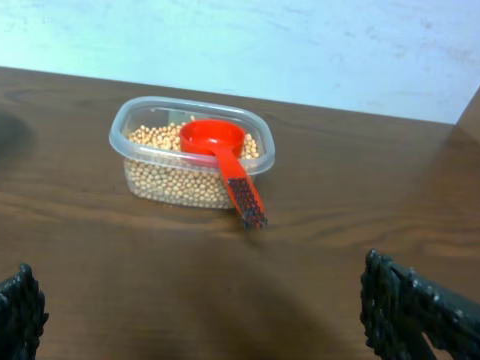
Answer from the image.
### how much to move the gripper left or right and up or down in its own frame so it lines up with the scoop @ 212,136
Go 0.019 metres to the right and 0.032 metres down.

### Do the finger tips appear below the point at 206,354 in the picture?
No.

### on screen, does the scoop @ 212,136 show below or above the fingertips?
The scoop @ 212,136 appears above the fingertips in the image.

